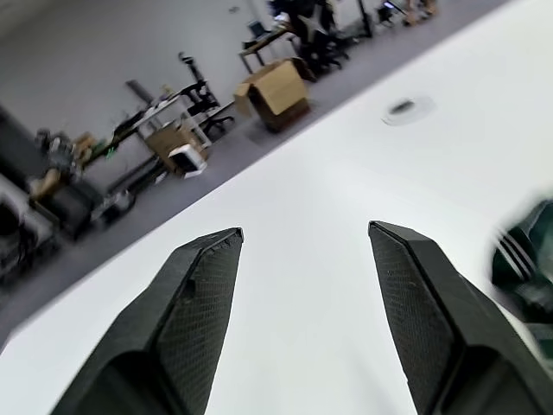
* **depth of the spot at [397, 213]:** 25.0 cm
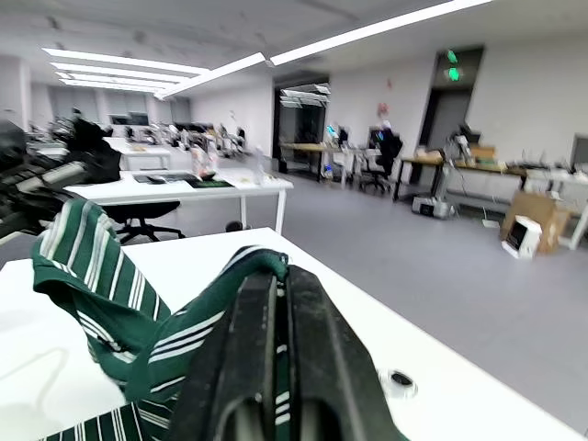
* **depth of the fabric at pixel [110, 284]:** 22.2 cm
